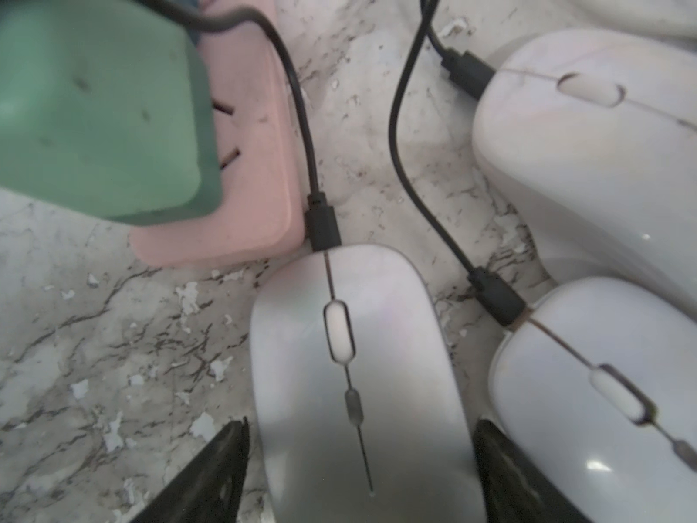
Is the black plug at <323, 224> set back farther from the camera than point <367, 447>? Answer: Yes.
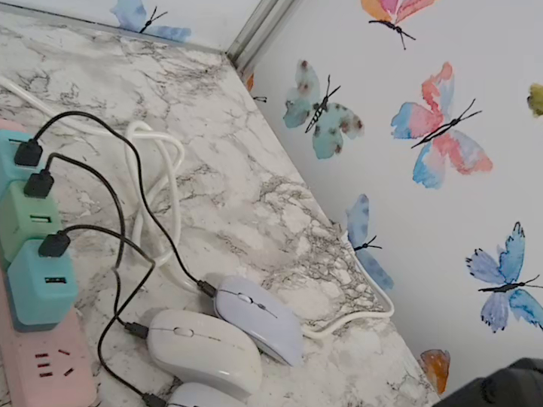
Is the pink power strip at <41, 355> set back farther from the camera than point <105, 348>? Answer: No.
